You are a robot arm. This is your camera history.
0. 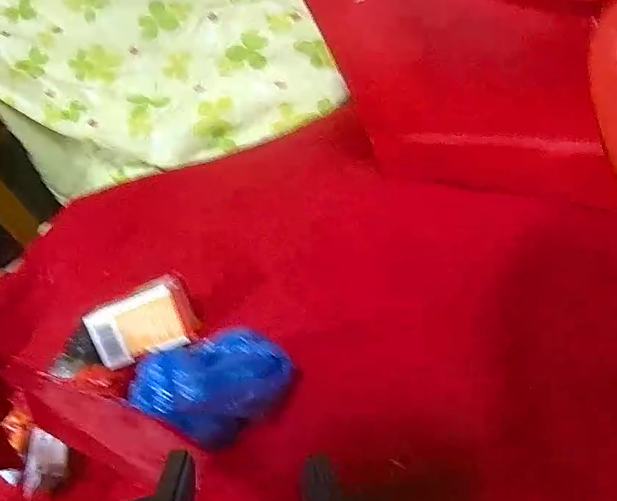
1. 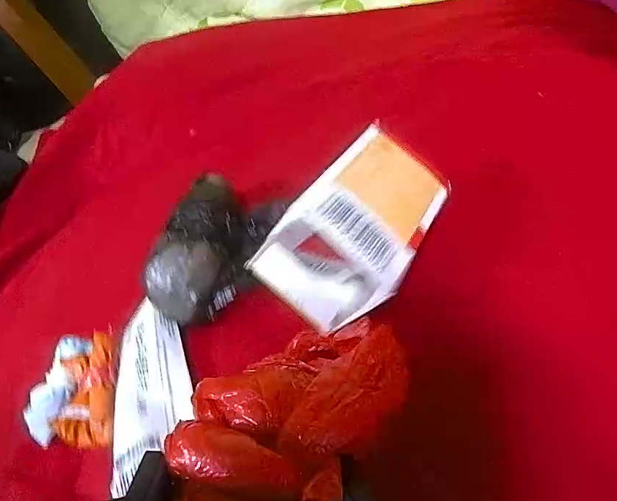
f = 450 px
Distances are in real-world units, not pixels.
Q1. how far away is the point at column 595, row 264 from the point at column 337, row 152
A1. 19.2 cm

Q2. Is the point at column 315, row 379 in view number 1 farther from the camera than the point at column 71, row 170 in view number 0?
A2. No

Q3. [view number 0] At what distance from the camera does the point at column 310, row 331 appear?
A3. 30.2 cm

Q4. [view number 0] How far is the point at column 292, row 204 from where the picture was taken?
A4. 47.0 cm

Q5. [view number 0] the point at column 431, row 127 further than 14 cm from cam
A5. Yes

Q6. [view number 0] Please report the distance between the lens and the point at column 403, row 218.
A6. 35.3 cm

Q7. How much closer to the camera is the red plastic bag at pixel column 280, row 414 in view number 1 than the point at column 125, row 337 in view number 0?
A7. 22.5 cm

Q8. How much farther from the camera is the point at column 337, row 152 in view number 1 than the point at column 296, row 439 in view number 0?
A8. 8.1 cm

